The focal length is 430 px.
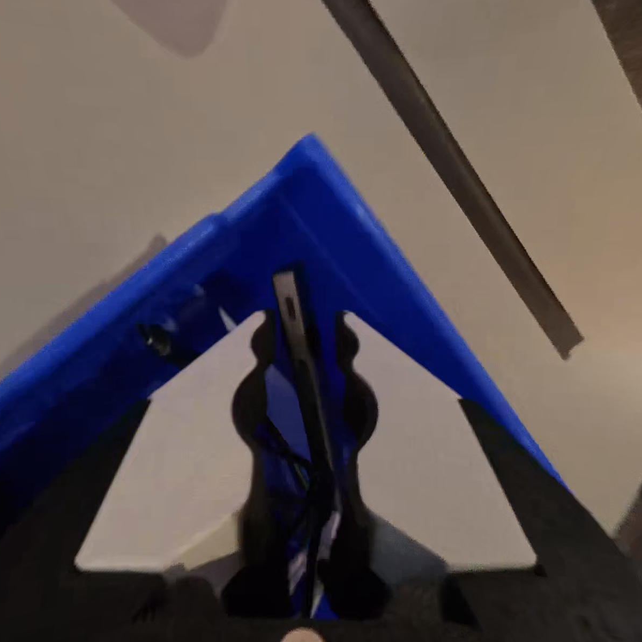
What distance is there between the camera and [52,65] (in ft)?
0.599

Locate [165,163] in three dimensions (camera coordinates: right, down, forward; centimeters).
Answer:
(-7.0, -6.9, 19.9)

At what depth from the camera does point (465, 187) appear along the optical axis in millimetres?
271

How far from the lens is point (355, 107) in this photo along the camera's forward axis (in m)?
0.240

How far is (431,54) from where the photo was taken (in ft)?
0.858

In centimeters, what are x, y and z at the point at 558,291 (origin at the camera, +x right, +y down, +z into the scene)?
(16.1, -1.7, 30.1)

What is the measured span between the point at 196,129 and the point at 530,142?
0.695ft

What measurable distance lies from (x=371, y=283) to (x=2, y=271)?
14.8cm

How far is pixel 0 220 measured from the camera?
0.172 meters

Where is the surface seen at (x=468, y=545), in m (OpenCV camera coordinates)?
(0.022, 0.035, 0.063)

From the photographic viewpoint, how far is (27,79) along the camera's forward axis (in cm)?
17.9

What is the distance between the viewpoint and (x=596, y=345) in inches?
12.44

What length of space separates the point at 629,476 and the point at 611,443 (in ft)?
0.116

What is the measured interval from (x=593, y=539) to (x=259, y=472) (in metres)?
0.054

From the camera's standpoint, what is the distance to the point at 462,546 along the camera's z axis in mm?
63

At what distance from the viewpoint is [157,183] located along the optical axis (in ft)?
0.649
